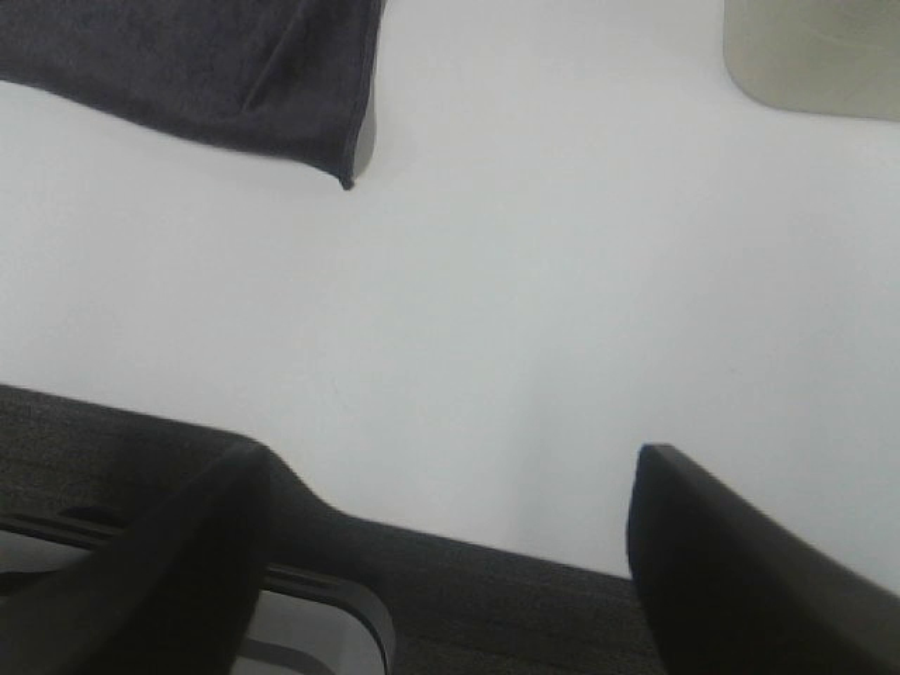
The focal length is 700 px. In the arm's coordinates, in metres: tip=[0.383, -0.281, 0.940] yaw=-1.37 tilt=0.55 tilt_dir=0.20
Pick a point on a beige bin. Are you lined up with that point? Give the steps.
Beige bin: pixel (802, 55)
Going straight down, the gripper lands at: (439, 465)
Error right in the image ≈ 0.148 m
Error up in the image ≈ 0.168 m
Image right, in the arm's axes = (cos(yaw), sin(yaw)) = (cos(-1.37), sin(-1.37)) = (0.199, -0.980)
Image up, in the arm's axes = (-sin(yaw), cos(yaw)) = (0.980, 0.199)
Move = error right × image right + error up × image up = 0.148 × (0.199, -0.980) + 0.168 × (0.980, 0.199) = (0.194, -0.112) m
Goal = tip + move = (0.383, -0.281) + (0.194, -0.112) = (0.577, -0.393) m
Length of the move = √(0.194² + (-0.112)²) = 0.224 m
Lined up (within 0.02 m)? 0.224 ≥ 0.02, so no
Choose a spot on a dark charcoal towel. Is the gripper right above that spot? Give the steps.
Dark charcoal towel: pixel (258, 76)
Going straight down, the gripper lands at: (439, 465)
Error right in the image ≈ -0.090 m
Error up in the image ≈ 0.186 m
Image right, in the arm's axes = (cos(yaw), sin(yaw)) = (cos(-1.37), sin(-1.37)) = (0.199, -0.980)
Image up, in the arm's axes = (-sin(yaw), cos(yaw)) = (0.980, 0.199)
Move = error right × image right + error up × image up = -0.090 × (0.199, -0.980) + 0.186 × (0.980, 0.199) = (0.164, 0.125) m
Goal = tip + move = (0.383, -0.281) + (0.164, 0.125) = (0.547, -0.156) m
Length of the move = √(0.164² + 0.125²) = 0.206 m
Lined up (within 0.02 m)? 0.206 ≥ 0.02, so no
